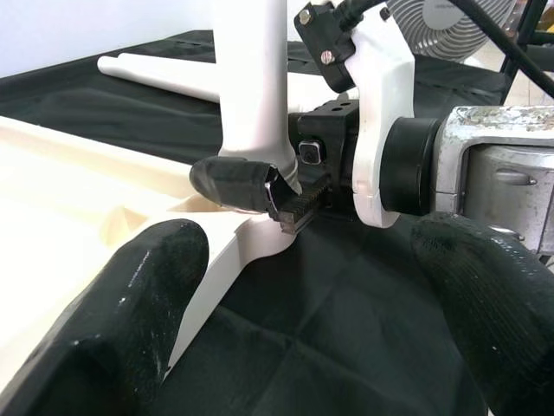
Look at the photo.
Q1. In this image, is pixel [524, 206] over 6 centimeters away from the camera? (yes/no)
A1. yes

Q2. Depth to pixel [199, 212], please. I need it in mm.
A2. 202 millimeters

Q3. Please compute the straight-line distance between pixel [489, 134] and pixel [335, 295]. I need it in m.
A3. 0.118 meters

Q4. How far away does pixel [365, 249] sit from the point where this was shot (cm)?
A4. 22.5 centimeters

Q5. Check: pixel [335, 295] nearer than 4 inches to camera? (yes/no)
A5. no

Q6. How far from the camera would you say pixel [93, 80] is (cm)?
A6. 49.1 centimeters

